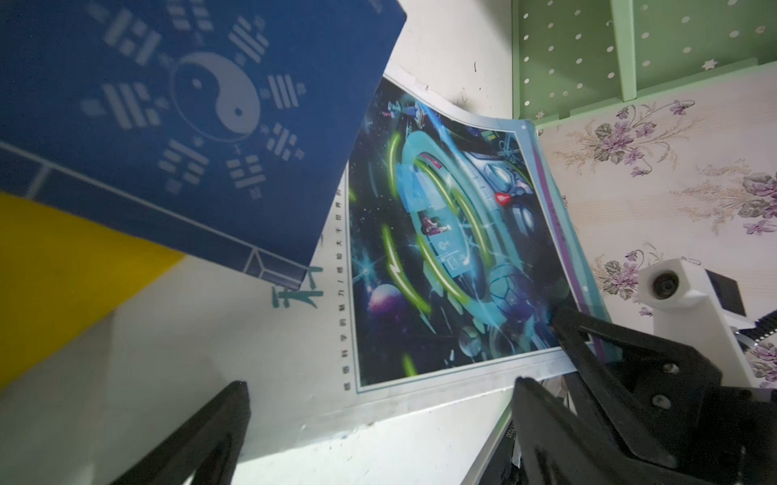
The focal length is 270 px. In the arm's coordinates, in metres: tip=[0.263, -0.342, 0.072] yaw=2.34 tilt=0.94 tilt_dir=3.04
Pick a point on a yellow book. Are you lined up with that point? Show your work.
Yellow book: at (62, 272)
Where the gripper would land if lowered straight down: (320, 369)
Error right in the image ≈ -0.076 m
Error up in the image ≈ 0.042 m
Image right, in the arm's axes = (cos(yaw), sin(yaw)) = (cos(2.34), sin(2.34)) = (-0.696, 0.718)
Image up, in the arm's axes = (-sin(yaw), cos(yaw)) = (-0.718, -0.696)
Move = error right × image right + error up × image up = -0.076 × (-0.696, 0.718) + 0.042 × (-0.718, -0.696) = (0.023, -0.084) m
Target = tip + move = (0.263, -0.342) + (0.023, -0.084) = (0.286, -0.426) m
Distance to move = √(0.023² + (-0.084)²) = 0.087 m
Lined up (within 0.02 m)? 0.087 ≥ 0.02, so no
